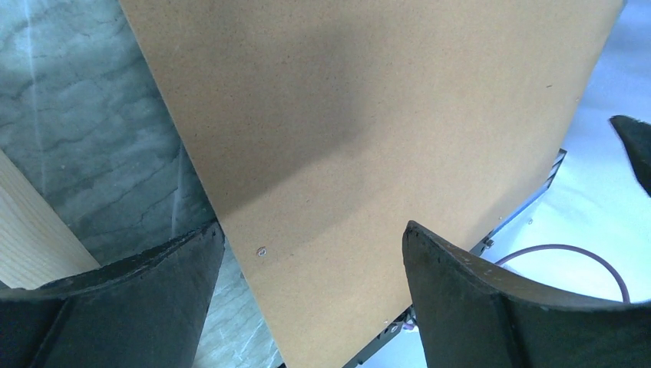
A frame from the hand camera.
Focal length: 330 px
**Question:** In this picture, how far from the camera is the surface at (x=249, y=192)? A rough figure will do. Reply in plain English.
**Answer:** From the lens, the surface at (x=249, y=192) is about 0.15 m away.

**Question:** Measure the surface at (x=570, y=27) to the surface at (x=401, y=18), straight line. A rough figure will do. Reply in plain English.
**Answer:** A string stretched from the surface at (x=570, y=27) to the surface at (x=401, y=18) would measure 0.21 m.

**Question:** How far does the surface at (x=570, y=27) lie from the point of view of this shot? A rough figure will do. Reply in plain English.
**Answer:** From the lens, the surface at (x=570, y=27) is about 0.27 m away.

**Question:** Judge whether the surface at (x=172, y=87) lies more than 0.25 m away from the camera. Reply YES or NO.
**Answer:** NO

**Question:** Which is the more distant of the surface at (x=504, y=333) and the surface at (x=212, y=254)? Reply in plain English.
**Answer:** Of the surface at (x=504, y=333) and the surface at (x=212, y=254), the one farther from the camera is the surface at (x=212, y=254).

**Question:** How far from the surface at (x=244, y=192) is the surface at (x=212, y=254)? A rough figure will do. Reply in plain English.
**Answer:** A straight line from the surface at (x=212, y=254) to the surface at (x=244, y=192) would be 0.03 m long.

